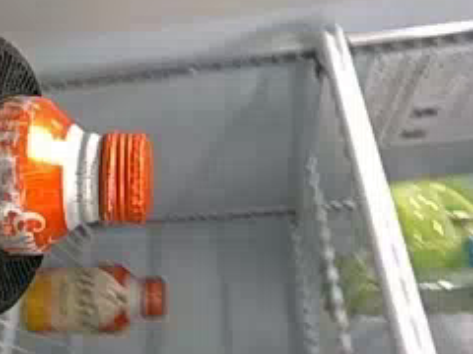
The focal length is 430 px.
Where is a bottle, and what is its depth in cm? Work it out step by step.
Position in the image: (81, 299)
Endpoints: (93, 268), (93, 333)
Size in pixels = 333 − 268 = 65 px
Physical size ≈ 5.6 cm
Distance = focal length × physical size / size in pixels = 430 × 5.6 / 65 = 37.0 cm
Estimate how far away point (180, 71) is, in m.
0.33
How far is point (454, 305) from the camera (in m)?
0.35
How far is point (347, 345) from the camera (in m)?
0.33
